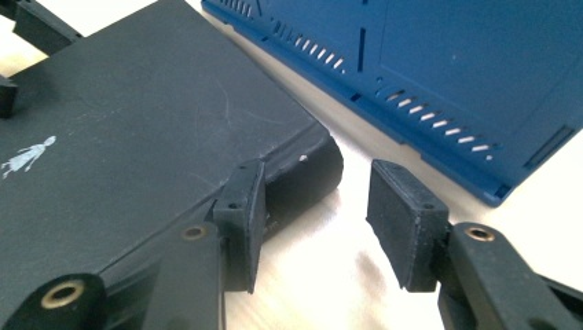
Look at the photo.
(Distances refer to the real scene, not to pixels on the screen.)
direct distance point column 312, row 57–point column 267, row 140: 0.092 metres
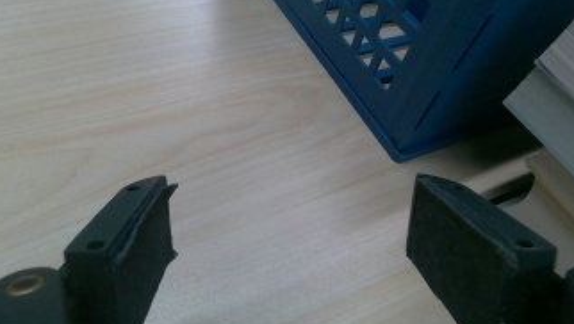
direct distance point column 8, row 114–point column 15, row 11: 0.082 metres
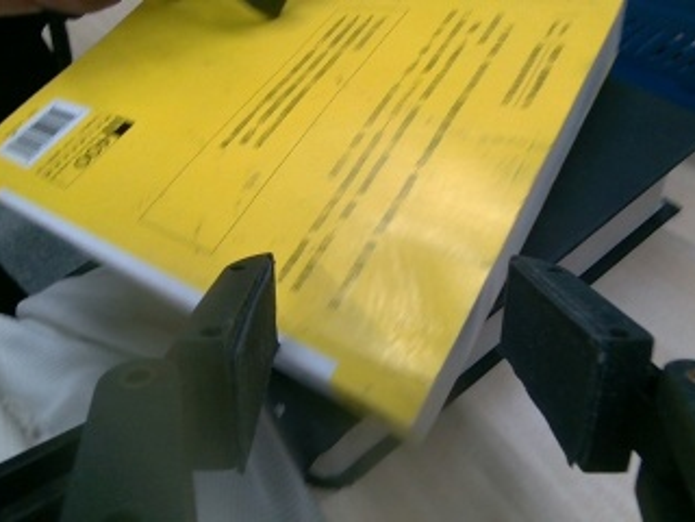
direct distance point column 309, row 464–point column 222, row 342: 0.062 metres
